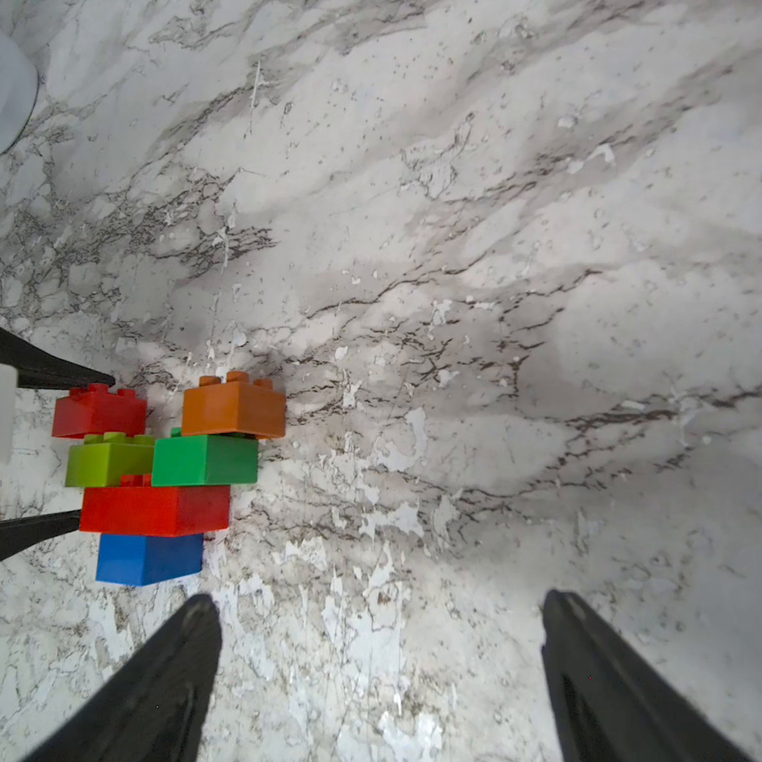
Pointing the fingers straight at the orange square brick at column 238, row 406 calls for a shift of 5.4 cm to the left and 0.2 cm up.
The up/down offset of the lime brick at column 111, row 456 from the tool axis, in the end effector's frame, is 3.1 cm down.
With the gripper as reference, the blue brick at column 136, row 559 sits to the left.
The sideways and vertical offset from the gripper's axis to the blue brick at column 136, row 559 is 10.2 cm to the left and 6.0 cm down.
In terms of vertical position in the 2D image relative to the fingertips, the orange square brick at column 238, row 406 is further up.
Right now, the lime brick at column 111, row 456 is 15.9 cm from the gripper tips.
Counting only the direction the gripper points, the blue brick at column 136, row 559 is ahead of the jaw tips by 6.9 cm.
